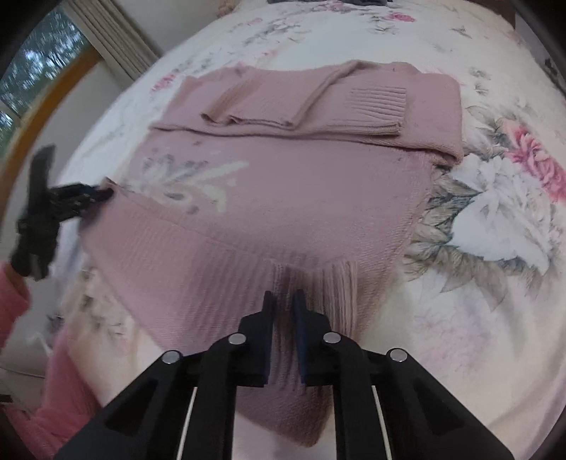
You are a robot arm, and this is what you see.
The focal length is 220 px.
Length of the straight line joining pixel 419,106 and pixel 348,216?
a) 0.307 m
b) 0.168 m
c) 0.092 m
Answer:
b
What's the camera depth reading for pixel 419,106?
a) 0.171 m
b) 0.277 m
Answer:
a
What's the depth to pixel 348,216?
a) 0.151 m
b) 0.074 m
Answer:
a
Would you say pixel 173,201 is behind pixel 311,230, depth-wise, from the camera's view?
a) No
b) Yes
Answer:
b
